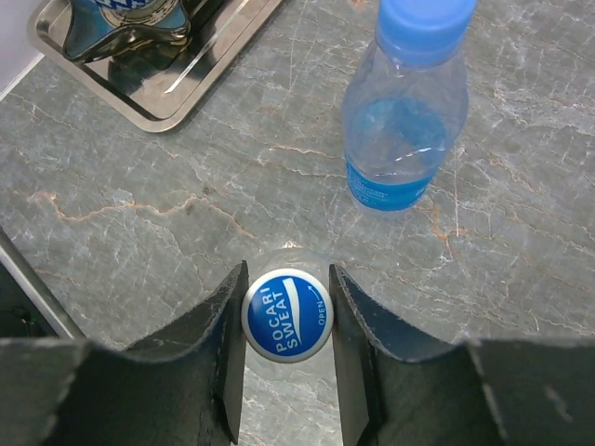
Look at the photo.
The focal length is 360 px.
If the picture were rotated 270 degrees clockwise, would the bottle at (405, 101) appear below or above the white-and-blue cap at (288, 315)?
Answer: above
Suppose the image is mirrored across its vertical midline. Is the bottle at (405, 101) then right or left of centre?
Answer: left
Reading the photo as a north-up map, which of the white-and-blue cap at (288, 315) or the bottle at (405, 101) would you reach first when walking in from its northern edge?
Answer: the bottle
